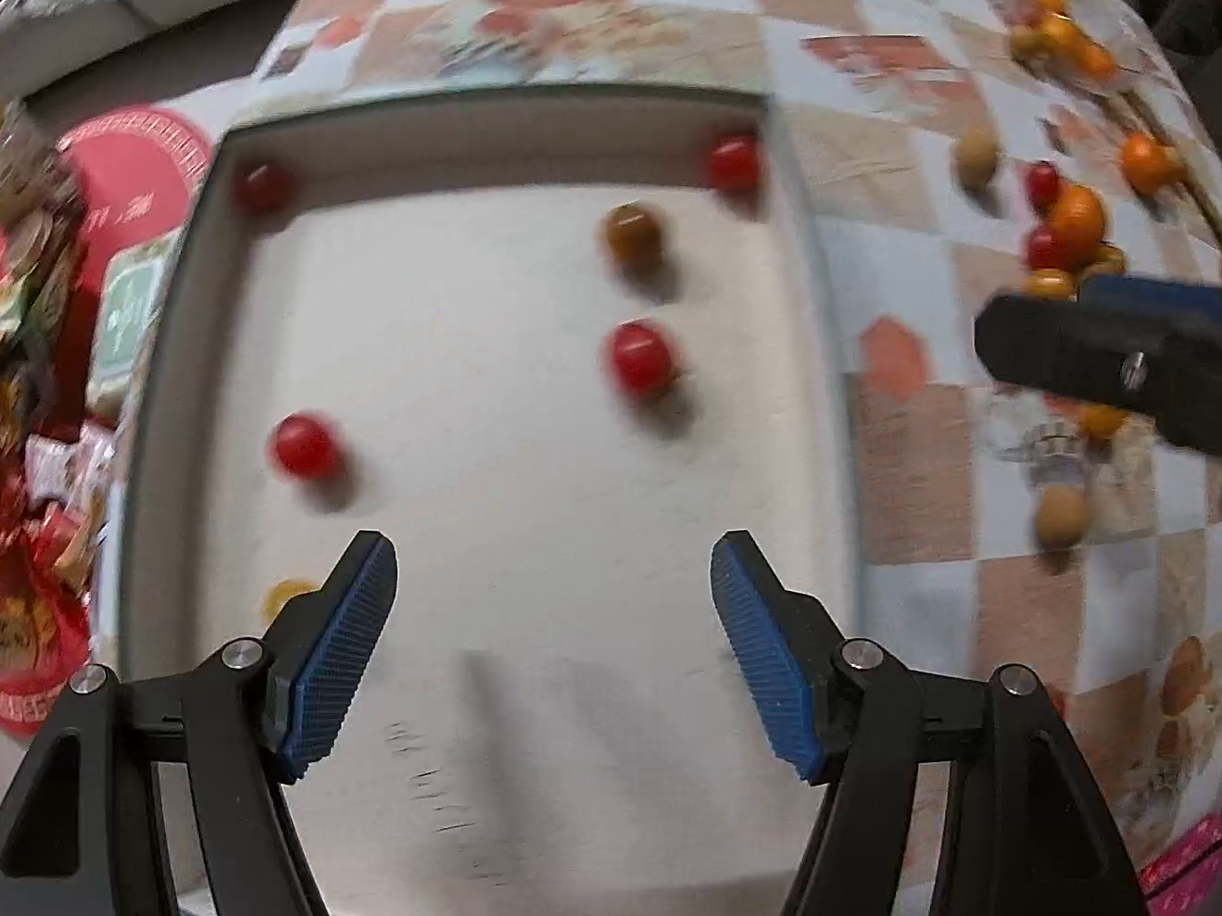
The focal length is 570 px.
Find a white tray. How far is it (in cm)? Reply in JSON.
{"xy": [511, 684], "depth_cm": 14.8}
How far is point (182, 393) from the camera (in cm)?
16.9
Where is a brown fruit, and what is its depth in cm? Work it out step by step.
Position in the image: (634, 233)
Endpoints: (620, 205), (651, 268)
Apparent size = sqrt((651 - 620)^2 + (268 - 205)^2) = 70 px
Real size ≈ 2.2 cm
Depth = focal length * real size / apparent size = 570 * 2.2 / 70 = 17.9 cm
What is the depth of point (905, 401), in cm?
17.3
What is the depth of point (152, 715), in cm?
6.1
